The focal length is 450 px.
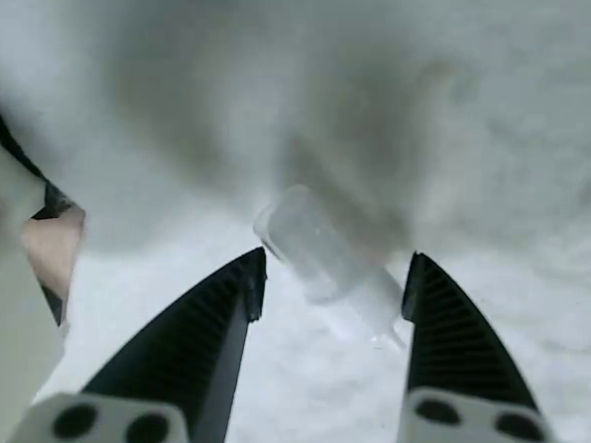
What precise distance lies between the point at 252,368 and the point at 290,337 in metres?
0.021

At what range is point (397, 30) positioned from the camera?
4.36 inches

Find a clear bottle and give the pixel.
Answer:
[320, 253]

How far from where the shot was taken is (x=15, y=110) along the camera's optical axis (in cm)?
13.5

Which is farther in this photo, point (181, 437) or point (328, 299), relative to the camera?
point (328, 299)

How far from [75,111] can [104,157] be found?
0.050 ft

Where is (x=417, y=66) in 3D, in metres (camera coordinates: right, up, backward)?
(0.031, 0.040, -0.114)

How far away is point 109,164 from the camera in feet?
0.462

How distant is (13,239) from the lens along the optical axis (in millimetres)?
130

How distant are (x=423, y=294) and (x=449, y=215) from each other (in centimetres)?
3.2

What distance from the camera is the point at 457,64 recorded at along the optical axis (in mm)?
112

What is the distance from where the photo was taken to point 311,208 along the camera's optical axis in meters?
0.131

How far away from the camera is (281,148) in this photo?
0.131m

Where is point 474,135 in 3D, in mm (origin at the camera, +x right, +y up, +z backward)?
(48, 23, -120)

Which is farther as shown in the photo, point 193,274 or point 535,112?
point 193,274

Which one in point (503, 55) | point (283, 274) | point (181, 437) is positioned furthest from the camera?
point (283, 274)

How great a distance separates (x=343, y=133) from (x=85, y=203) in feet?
0.288

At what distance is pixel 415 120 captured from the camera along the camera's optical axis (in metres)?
0.120
